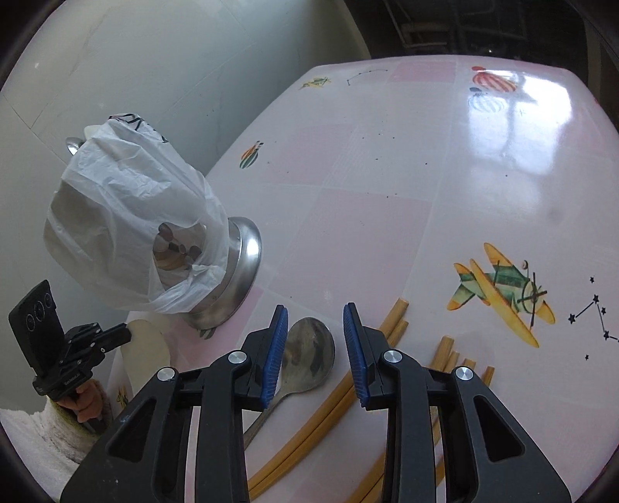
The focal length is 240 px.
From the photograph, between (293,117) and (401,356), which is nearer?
(401,356)

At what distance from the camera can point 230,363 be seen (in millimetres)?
73

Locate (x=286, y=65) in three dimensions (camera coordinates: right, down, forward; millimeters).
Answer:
(-98, -626, 599)

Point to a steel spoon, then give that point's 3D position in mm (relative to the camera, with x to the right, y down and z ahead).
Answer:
(310, 354), at (-4, 56, 127)

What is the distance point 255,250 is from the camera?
0.20m

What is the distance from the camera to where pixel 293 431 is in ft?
0.38

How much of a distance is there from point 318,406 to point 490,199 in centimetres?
17.1

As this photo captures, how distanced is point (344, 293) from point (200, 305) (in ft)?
0.39

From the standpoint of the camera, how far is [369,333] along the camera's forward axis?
96mm

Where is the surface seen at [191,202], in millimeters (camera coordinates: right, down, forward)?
(-81, -34, 136)

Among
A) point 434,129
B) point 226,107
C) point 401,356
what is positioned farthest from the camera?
point 226,107

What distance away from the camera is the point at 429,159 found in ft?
0.54

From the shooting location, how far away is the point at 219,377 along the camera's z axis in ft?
0.21

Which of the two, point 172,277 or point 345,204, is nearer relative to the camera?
point 172,277

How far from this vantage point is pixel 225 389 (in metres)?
0.06

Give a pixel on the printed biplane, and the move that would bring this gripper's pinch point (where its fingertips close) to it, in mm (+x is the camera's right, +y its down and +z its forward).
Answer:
[499,290], offset (100, -17, -28)

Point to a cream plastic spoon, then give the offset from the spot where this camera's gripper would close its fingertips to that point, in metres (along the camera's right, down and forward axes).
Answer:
(149, 350), offset (-0.170, 0.060, 0.053)

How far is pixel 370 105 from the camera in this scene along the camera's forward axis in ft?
0.78

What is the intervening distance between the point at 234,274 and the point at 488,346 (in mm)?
182

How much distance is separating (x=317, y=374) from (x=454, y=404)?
0.269 feet
